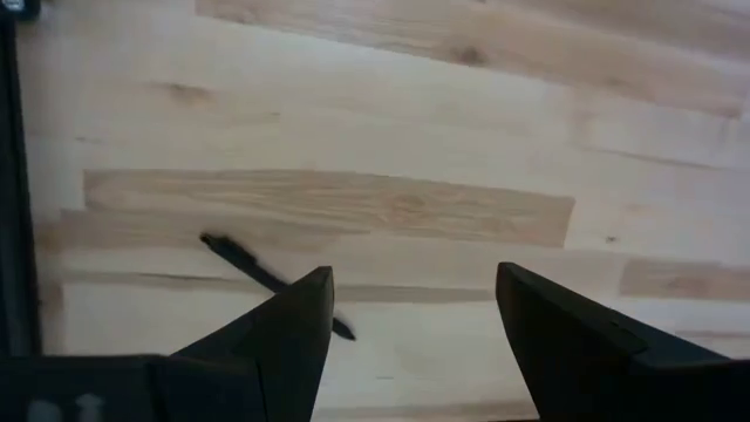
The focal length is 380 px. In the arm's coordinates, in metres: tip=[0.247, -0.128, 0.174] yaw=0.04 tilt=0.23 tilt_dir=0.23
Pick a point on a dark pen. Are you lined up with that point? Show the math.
Dark pen: at (219, 244)
Spot straight below the gripper: (338, 166)
Gap right in the picture: about -0.090 m
Gap up in the picture: about -0.053 m
Picture right, in the arm's axes = (cos(yaw), sin(yaw)) = (cos(0.04), sin(0.04)) = (0.999, 0.040)
Picture up, in the arm's axes = (-sin(yaw), cos(yaw)) = (-0.040, 0.999)
Move = gap right * picture right + gap up * picture up = -0.090 * (0.999, 0.040) + (-0.053) * (-0.040, 0.999) = (-0.088, -0.057) m
Target = tip + move = (0.247, -0.128) + (-0.088, -0.057) = (0.159, -0.185) m
Distance to move = sqrt((-0.088)^2 + (-0.057)^2) = 0.105 m
Lined up (within 0.02 m)? 0.105 >= 0.02, so no
